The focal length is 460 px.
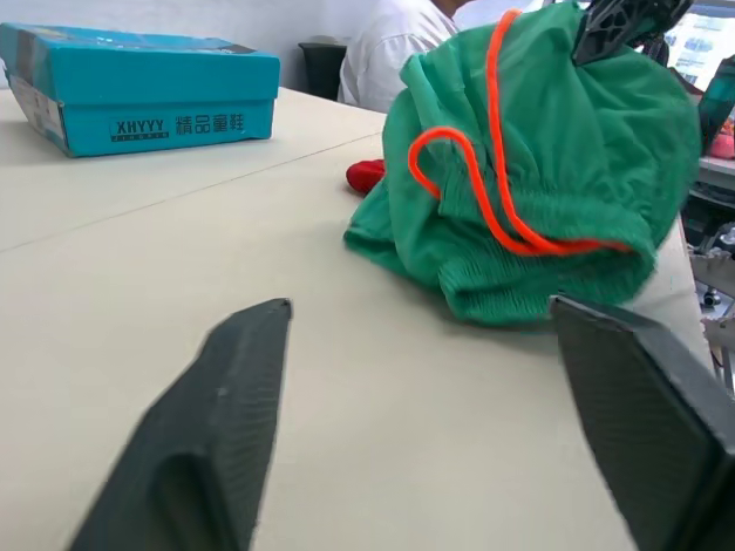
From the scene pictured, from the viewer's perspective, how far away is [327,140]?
0.608 m

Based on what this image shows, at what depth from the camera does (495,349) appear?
10.33 inches

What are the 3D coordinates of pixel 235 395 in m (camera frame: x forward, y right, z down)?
(0.064, -0.018, 0.017)

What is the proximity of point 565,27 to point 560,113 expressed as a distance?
0.048 m

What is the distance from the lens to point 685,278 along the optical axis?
0.399 m

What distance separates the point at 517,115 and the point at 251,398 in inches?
9.34

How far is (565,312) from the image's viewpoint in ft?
0.303

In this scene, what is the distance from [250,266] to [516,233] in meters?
0.163

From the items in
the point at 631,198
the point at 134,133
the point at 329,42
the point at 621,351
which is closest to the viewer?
the point at 621,351

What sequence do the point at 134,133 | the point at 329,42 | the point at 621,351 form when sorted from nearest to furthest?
the point at 621,351, the point at 134,133, the point at 329,42

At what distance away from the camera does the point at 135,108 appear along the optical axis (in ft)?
1.363

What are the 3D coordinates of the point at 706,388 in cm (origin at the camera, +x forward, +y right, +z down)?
(6.2, 4.6, 1.5)

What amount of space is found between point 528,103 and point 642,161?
7.0cm

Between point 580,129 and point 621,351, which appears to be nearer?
point 621,351

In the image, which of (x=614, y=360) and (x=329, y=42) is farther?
(x=329, y=42)

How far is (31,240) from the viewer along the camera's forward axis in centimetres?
28.2

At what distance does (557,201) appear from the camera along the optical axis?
248 mm

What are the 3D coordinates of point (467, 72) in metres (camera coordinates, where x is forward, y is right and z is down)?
(0.275, 0.059, -0.122)

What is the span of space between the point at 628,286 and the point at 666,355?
0.211 metres

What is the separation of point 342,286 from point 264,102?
1.018 ft

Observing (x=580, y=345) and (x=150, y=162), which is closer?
(x=580, y=345)

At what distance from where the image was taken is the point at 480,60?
274mm

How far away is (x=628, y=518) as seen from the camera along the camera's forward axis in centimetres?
7.1
